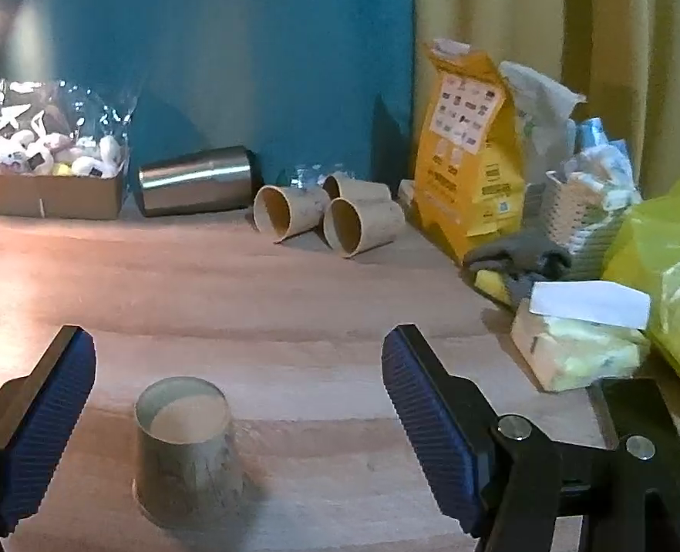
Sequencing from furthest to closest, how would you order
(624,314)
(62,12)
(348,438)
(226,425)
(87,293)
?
(62,12) > (87,293) > (624,314) > (348,438) > (226,425)

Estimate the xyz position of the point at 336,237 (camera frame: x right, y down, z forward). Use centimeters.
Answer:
(-0.4, -4.8, 60.8)

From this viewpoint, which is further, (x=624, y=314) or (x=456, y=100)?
(x=456, y=100)

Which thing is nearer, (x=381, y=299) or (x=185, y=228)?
(x=381, y=299)

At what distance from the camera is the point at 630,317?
37.8 centimetres

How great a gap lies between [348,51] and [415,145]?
7.57 inches

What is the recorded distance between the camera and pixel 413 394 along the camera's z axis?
0.349 feet

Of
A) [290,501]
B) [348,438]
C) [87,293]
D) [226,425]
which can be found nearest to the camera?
[226,425]

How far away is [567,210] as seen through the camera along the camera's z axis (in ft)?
1.729

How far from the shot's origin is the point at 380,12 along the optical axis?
62.5cm

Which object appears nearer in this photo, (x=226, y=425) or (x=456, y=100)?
(x=226, y=425)

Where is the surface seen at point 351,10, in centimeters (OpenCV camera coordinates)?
(3.1, -37.7, 61.2)

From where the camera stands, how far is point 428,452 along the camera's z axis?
96 mm

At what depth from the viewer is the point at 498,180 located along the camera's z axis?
21.72 inches

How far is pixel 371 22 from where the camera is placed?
63.0 cm

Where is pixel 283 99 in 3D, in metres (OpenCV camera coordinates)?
(-0.079, -0.258, 0.663)

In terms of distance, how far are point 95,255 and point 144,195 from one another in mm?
119

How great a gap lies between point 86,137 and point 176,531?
1.846 ft

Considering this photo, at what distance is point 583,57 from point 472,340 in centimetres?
53.6

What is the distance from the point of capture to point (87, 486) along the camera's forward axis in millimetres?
266

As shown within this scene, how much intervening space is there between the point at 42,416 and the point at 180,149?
66.5 centimetres

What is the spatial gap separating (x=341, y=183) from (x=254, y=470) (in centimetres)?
41.4

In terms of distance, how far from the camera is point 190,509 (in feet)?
0.830
